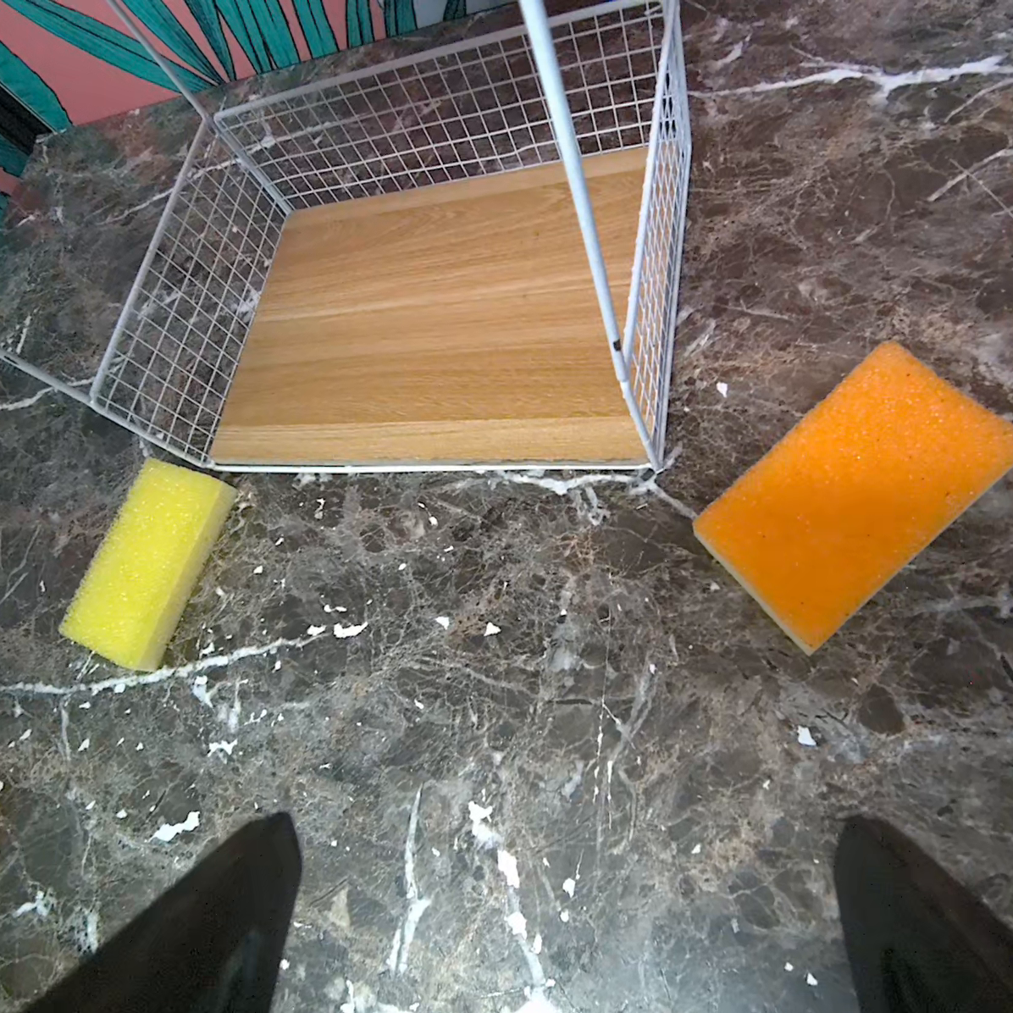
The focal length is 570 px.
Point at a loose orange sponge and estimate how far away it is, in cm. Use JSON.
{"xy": [863, 492], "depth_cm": 23.9}
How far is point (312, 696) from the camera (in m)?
0.31
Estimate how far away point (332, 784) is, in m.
0.29
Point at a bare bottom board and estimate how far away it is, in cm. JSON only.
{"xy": [442, 335], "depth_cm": 34.2}
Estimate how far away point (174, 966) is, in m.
0.07
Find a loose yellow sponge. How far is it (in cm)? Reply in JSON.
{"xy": [147, 564], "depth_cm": 35.2}
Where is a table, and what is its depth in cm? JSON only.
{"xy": [634, 704], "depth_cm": 25.8}
